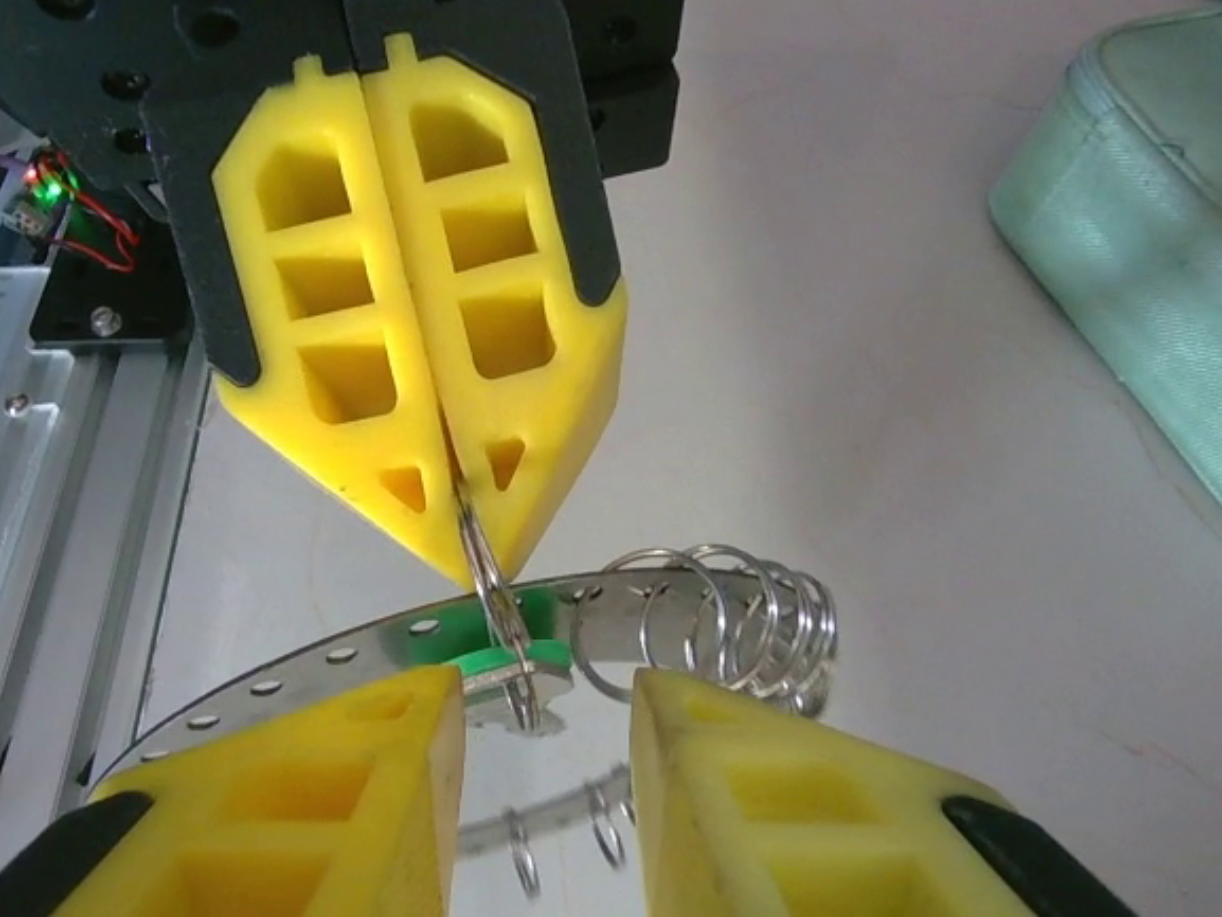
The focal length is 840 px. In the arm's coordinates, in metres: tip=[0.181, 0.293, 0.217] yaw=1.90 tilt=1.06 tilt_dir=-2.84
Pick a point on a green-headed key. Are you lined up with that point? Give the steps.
Green-headed key: at (545, 653)
Spot straight below the gripper: (515, 874)
Gap right in the image ≈ 0.000 m
Gap up in the image ≈ 0.010 m
Image right, in the arm's axes = (cos(yaw), sin(yaw)) = (cos(1.90), sin(1.90)) = (-0.323, 0.946)
Image up, in the arm's axes = (-sin(yaw), cos(yaw)) = (-0.946, -0.323)
Move = gap right × image right + gap up × image up = 0.000 × (-0.323, 0.946) + 0.010 × (-0.946, -0.323) = (-0.009, -0.003) m
Goal = tip + move = (0.181, 0.293) + (-0.009, -0.003) = (0.172, 0.290) m
Length of the move = √((-0.009)² + (-0.003)²) = 0.009 m
Lined up (within 0.02 m)? 0.009 < 0.02, so yes
